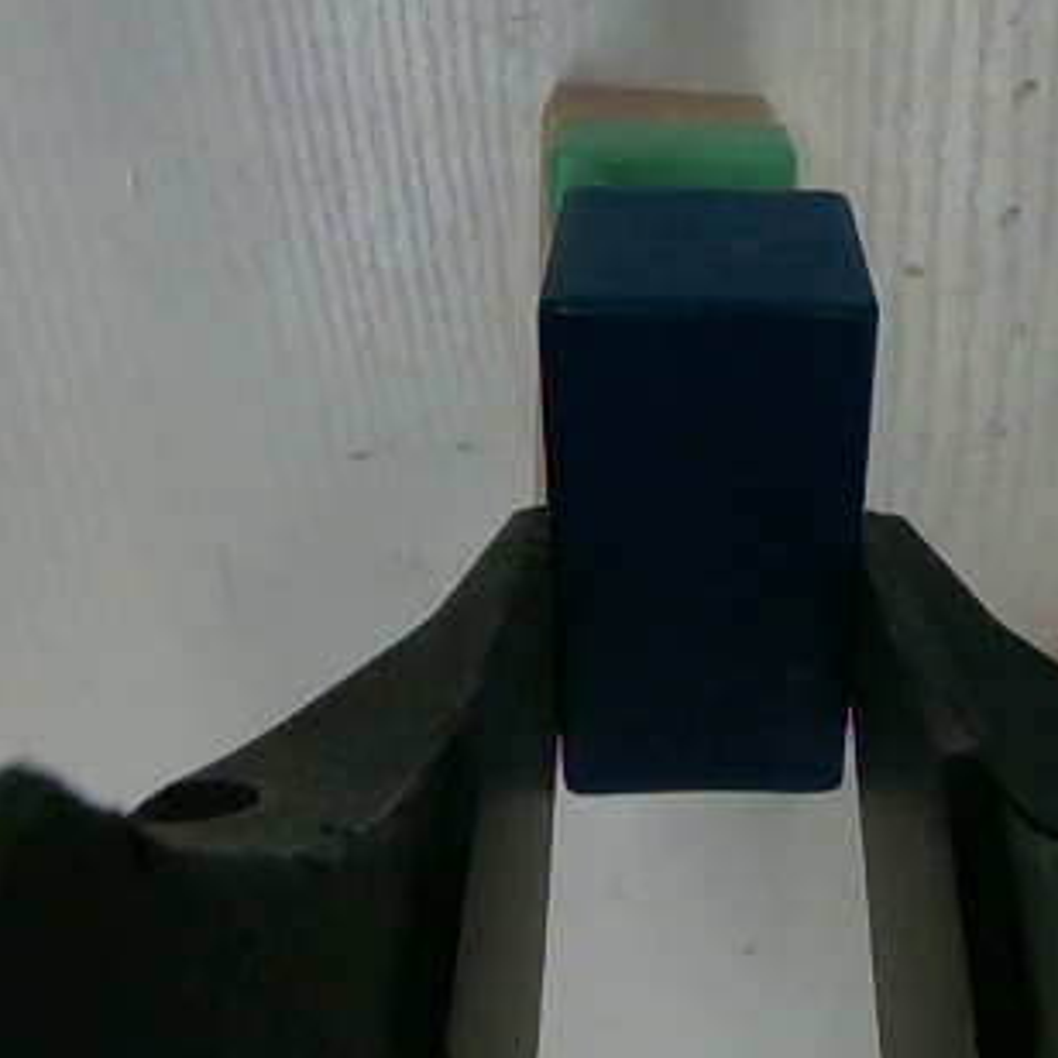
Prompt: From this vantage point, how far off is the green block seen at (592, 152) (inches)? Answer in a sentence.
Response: The camera is separated from the green block seen at (592, 152) by 6.3 in.

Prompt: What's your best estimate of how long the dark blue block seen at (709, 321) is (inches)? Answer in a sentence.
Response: Taking its longest dimension, the dark blue block seen at (709, 321) measures about 2.5 in.

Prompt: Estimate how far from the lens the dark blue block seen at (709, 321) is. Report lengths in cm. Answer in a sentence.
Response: The distance from the camera to the dark blue block seen at (709, 321) is 12.3 cm.

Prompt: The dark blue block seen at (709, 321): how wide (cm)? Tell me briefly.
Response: The dark blue block seen at (709, 321) measures 3.0 cm across.

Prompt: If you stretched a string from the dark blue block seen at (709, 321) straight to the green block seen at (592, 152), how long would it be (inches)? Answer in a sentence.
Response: The straight-line distance between the dark blue block seen at (709, 321) and the green block seen at (592, 152) is 1.7 in.

